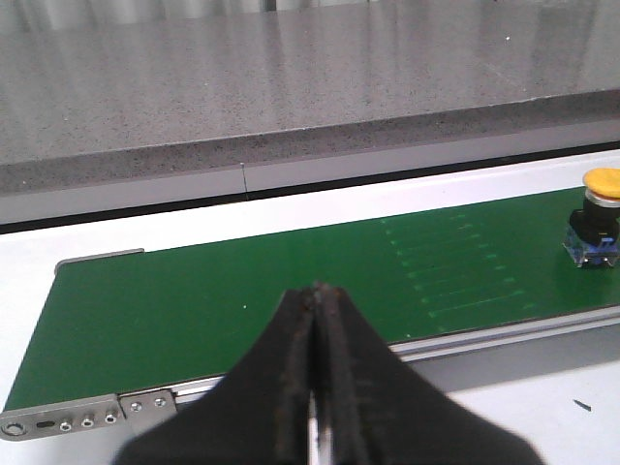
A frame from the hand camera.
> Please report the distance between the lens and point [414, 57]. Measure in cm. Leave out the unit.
76
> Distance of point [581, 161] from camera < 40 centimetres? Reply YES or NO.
NO
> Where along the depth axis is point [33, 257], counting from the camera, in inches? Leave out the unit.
22
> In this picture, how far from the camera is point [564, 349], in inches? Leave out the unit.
16
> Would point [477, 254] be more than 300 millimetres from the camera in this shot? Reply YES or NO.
YES
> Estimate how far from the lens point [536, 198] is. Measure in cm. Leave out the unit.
47
